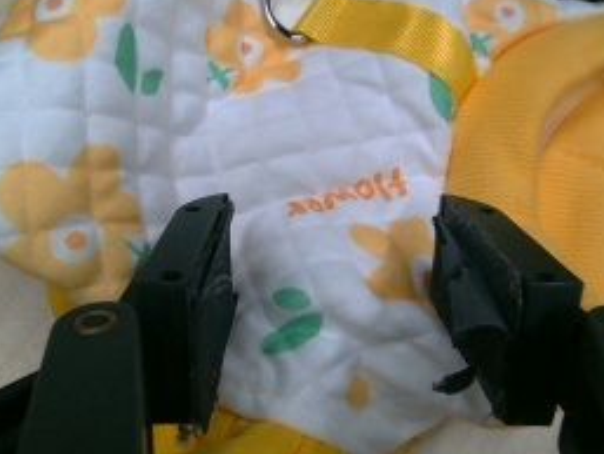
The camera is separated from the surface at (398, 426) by 8.9 cm.
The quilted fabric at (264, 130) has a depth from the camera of 10.8 cm.
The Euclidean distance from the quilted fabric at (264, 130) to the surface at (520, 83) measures 5.8 cm.
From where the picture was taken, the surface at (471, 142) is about 10.9 cm away.
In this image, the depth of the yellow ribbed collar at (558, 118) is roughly 12.1 cm.
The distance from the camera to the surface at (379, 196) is 10.2 cm.
